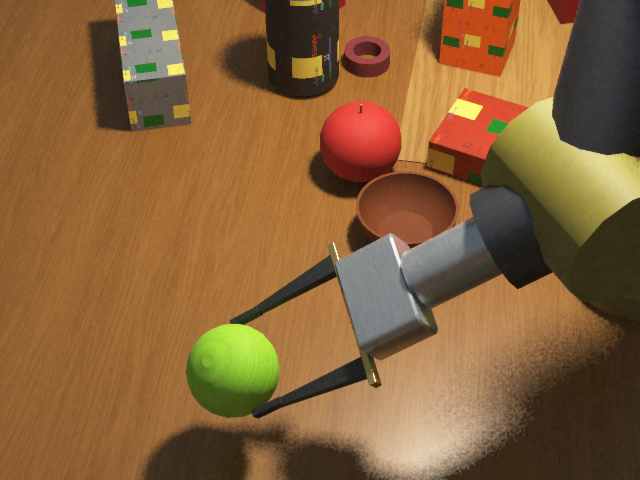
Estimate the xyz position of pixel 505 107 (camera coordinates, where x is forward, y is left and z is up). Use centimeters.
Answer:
(119.2, -19.5, 13.9)

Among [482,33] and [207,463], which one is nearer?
[207,463]

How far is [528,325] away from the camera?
103.9 cm

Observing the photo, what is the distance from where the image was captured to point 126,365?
101.1 cm

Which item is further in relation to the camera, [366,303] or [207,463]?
[207,463]

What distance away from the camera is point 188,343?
1028 mm

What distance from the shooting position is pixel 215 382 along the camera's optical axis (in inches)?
34.20

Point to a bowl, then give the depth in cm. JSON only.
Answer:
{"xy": [406, 207], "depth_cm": 113.6}

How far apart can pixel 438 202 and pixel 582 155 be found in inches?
14.45

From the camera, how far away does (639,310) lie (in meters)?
1.03

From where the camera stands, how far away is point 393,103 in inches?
49.53

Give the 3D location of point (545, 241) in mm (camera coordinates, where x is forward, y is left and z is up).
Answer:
(770, -153, -1)

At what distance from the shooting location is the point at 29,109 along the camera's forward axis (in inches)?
49.47

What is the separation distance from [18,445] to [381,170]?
1.434 feet

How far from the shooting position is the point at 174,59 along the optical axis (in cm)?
120.5

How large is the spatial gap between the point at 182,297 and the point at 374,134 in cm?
24.7

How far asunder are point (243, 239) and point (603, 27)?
468 mm

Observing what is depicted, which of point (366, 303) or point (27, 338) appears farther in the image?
point (27, 338)
